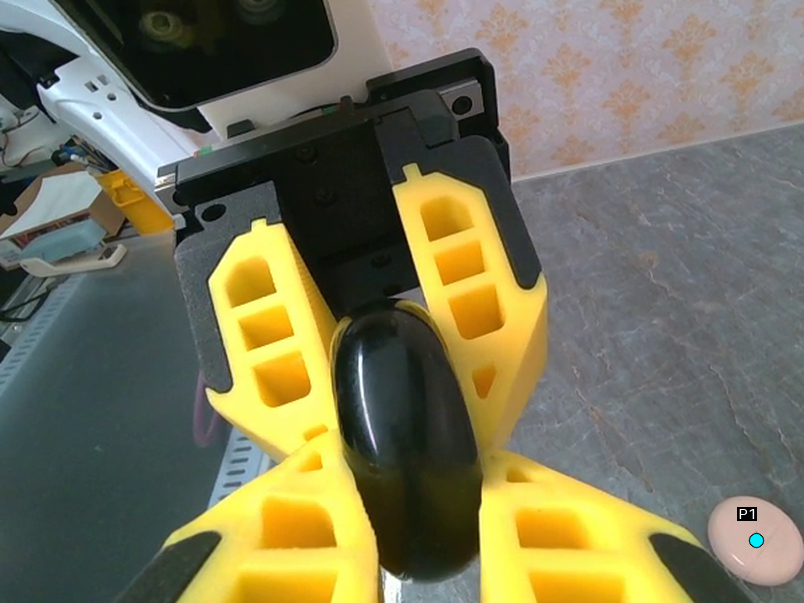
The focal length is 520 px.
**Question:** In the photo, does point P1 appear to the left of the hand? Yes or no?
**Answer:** No.

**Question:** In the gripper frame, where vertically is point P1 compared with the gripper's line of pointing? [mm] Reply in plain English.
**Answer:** Viewed through the wrist-mounted camera, point P1 is displaced vertically from the gripper's boresight by 200 mm down.

